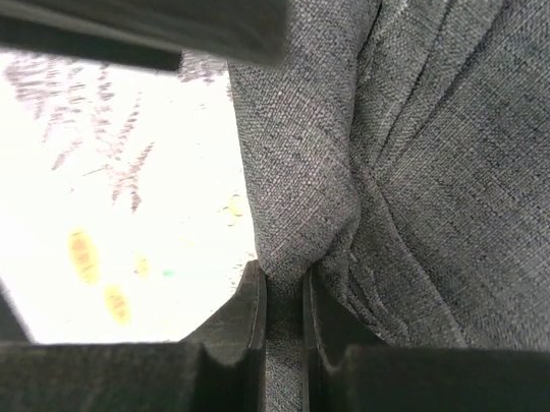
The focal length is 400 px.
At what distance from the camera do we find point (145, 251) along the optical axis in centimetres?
21.6

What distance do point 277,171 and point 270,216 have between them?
0.014 metres

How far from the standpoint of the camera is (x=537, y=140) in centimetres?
10.5

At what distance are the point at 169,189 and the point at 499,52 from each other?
0.486 feet

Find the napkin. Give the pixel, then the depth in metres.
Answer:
(456, 125), 0.116 metres

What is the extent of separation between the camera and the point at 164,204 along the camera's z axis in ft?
0.660

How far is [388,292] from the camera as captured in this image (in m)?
0.129

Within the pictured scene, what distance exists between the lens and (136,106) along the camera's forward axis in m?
0.202

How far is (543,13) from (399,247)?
0.243ft

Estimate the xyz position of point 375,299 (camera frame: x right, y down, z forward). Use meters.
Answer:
(0.033, 0.031, 0.130)

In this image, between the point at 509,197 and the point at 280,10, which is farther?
the point at 509,197

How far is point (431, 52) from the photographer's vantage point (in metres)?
0.115

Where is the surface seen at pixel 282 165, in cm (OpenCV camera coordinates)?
(0.2, -1.2, 11.9)

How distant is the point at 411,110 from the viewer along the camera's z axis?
121mm

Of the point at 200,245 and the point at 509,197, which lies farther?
the point at 200,245

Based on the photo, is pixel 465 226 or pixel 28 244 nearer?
pixel 465 226

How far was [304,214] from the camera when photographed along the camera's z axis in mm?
119

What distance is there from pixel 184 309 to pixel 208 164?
0.254 feet
